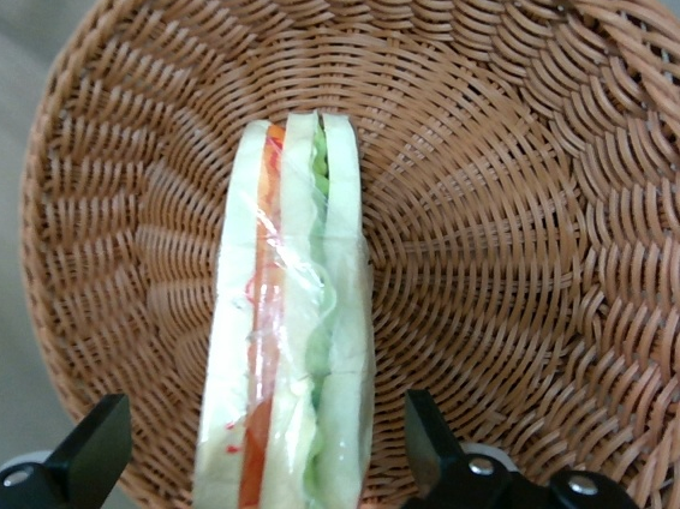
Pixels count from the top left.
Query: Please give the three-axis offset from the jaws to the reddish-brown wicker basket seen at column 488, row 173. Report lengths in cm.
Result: 9.3 cm right, 6.9 cm up, 4.5 cm forward.
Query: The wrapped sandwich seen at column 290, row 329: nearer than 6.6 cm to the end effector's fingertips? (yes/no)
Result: Yes.
